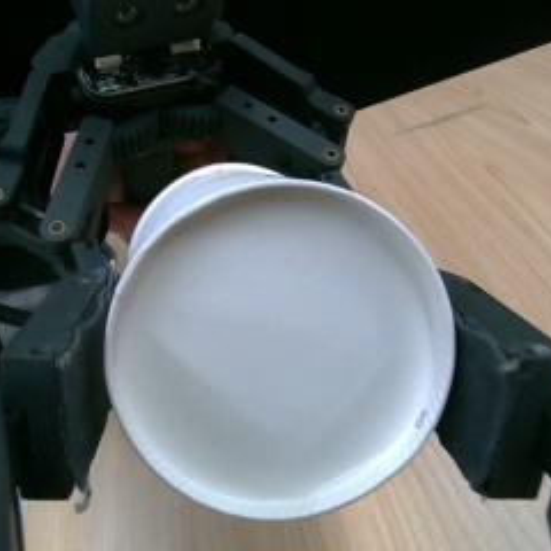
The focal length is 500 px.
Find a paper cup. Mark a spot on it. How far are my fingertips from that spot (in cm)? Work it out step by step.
Where the fingertips would meet: pixel (258, 313), depth ≈ 11.2 cm
Paper cup: pixel (278, 331), depth ≈ 8.1 cm
Forward = object depth - fingertip depth = 8.1 - 11.2 = -3.1 cm
Right of the fingertips ≈ 0.1 cm
Down from the fingertips ≈ 0.1 cm
Distance = √(forward² + right² + down²) = √((-3.1)² + 0.1² + 0.1²) = 3.1 cm
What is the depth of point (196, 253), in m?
0.08
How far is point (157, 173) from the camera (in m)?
0.21
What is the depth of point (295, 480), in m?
0.08
